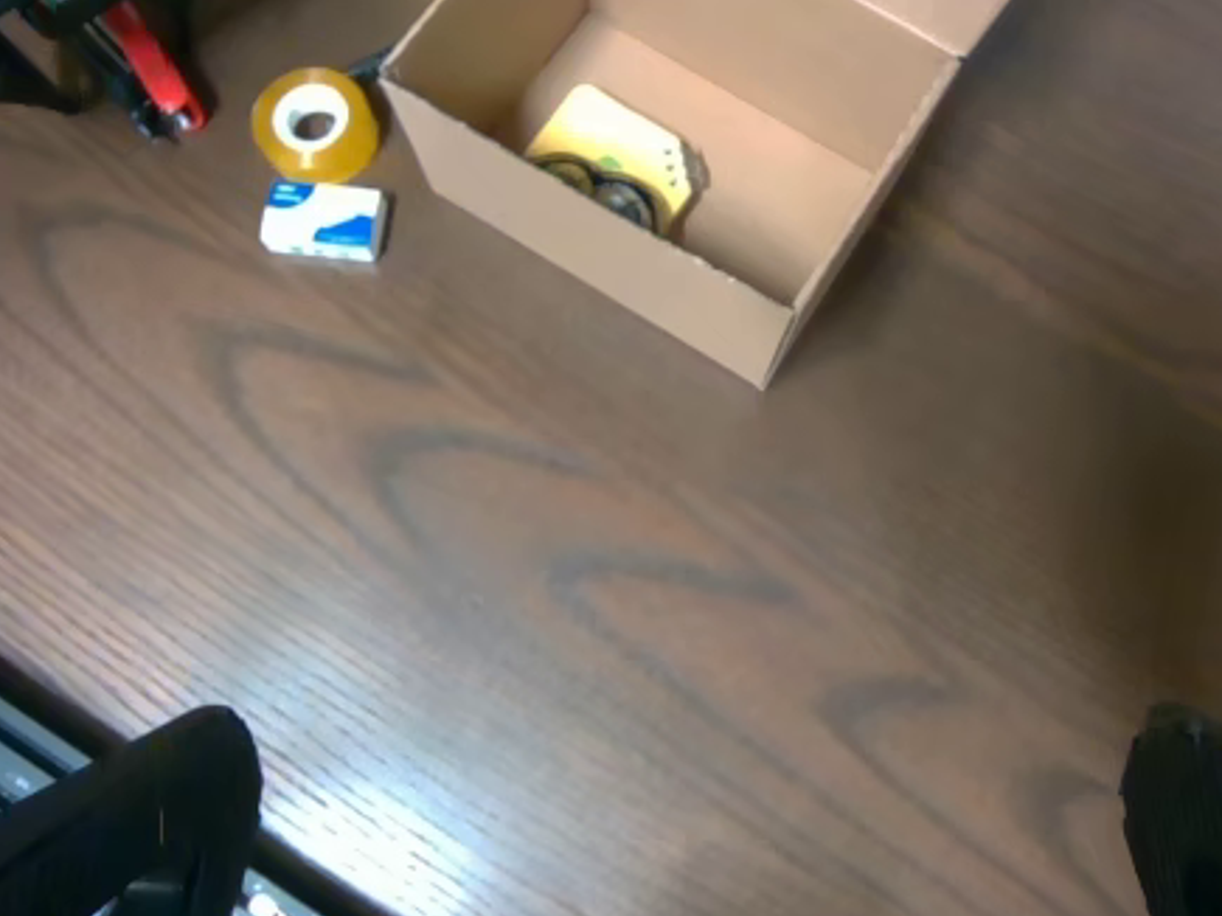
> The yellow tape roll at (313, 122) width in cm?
5.9 cm or so.
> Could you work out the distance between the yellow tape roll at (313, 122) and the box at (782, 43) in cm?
It comes to 23.1 cm.
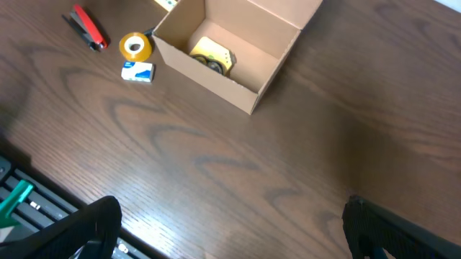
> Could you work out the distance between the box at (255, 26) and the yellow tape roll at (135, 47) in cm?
It comes to 23.1 cm.
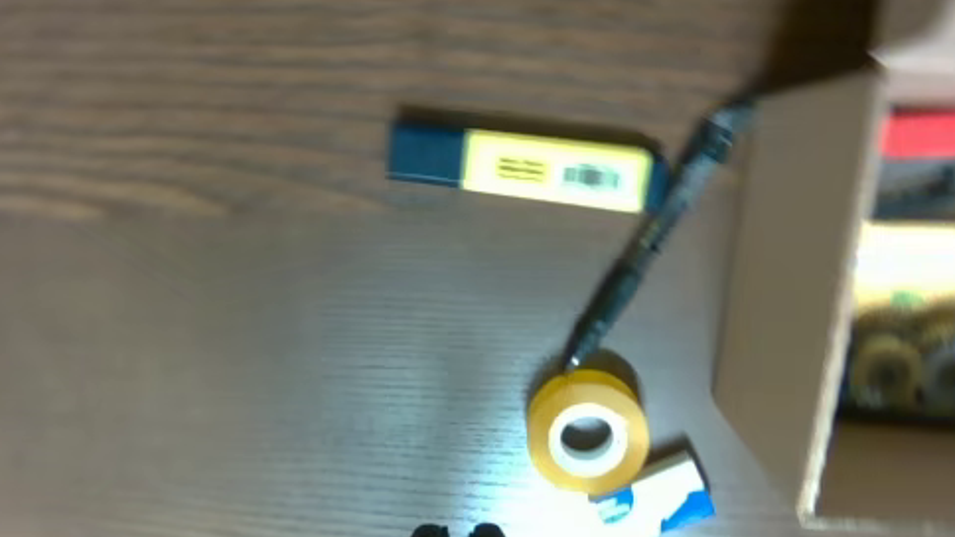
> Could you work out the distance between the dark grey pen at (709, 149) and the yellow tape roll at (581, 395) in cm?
It comes to 11.7 cm.
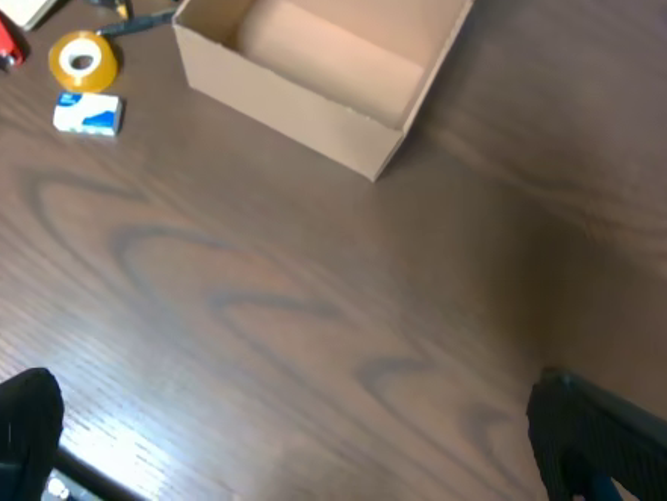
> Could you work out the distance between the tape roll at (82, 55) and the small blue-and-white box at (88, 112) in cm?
It comes to 6.1 cm.
